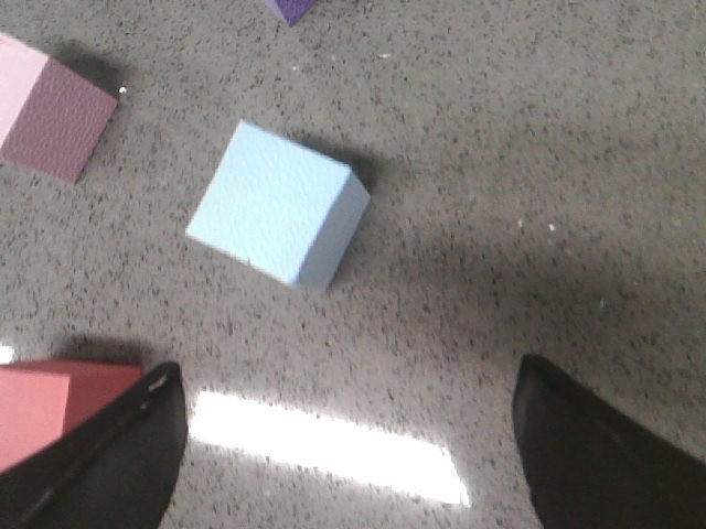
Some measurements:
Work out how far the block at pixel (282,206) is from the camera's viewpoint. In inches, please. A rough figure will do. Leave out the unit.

10

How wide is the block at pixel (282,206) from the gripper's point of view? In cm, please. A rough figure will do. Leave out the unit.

8

